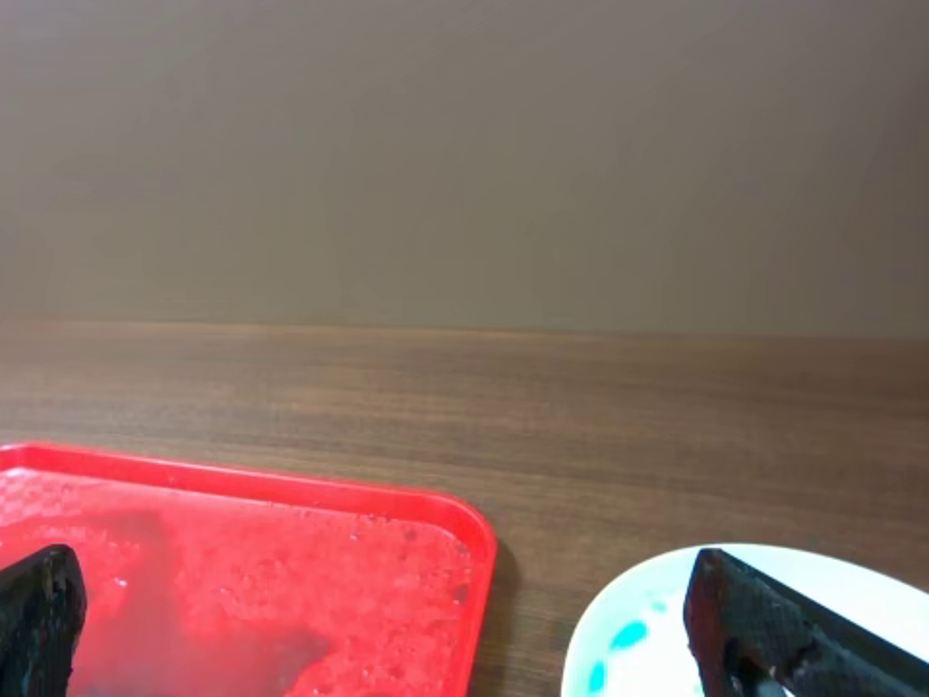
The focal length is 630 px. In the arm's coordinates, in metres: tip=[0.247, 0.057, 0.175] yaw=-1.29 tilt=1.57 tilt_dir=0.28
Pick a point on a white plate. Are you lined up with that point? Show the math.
White plate: pixel (629, 659)
Spot straight below the gripper: below the image
Error right in the image ≈ 0.089 m
Error up in the image ≈ 0.119 m
Image right, in the arm's axes = (cos(yaw), sin(yaw)) = (cos(-1.29), sin(-1.29)) = (0.277, -0.961)
Image up, in the arm's axes = (-sin(yaw), cos(yaw)) = (0.961, 0.277)
Move = error right × image right + error up × image up = 0.089 × (0.277, -0.961) + 0.119 × (0.961, 0.277) = (0.139, -0.053) m
New position = tip + move = (0.247, 0.057) + (0.139, -0.053) = (0.386, 0.004) m
Distance to move = √(0.139² + (-0.053)²) = 0.149 m
Lined up (within 0.02 m)? 0.149 ≥ 0.02, so no
